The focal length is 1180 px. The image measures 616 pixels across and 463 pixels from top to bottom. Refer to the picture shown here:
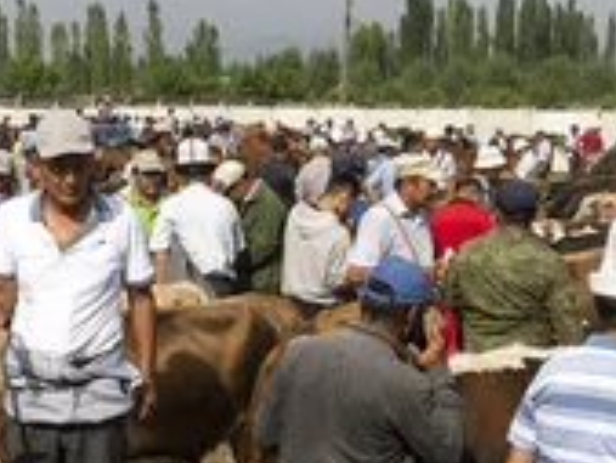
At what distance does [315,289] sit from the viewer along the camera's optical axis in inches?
315

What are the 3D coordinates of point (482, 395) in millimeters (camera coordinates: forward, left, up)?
(5739, -848, -793)

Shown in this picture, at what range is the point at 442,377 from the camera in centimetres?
414

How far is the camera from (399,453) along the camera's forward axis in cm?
409

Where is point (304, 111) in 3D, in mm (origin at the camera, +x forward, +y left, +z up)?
(49841, 149, 5094)

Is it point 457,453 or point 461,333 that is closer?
point 457,453

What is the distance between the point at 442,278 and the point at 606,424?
3226mm

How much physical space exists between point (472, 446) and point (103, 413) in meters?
1.74

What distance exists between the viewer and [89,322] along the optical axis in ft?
16.2

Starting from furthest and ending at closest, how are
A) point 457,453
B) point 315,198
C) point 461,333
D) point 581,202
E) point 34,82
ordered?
point 34,82 → point 581,202 → point 315,198 → point 461,333 → point 457,453

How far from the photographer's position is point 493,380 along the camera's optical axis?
228 inches

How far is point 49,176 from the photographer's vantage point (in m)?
4.91

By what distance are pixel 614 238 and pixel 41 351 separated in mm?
2412

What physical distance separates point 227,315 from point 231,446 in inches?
33.7

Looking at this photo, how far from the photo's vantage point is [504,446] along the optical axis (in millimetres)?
5653

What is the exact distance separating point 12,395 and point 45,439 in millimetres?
234

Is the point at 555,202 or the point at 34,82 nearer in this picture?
the point at 555,202

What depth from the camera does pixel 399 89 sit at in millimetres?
71101

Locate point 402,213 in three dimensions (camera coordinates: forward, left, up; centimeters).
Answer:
(779, -63, 12)

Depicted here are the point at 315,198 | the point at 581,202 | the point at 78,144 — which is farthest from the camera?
the point at 581,202

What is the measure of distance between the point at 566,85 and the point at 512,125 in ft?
103

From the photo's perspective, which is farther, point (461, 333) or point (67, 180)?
point (461, 333)

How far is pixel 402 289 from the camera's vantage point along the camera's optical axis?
4.11 metres
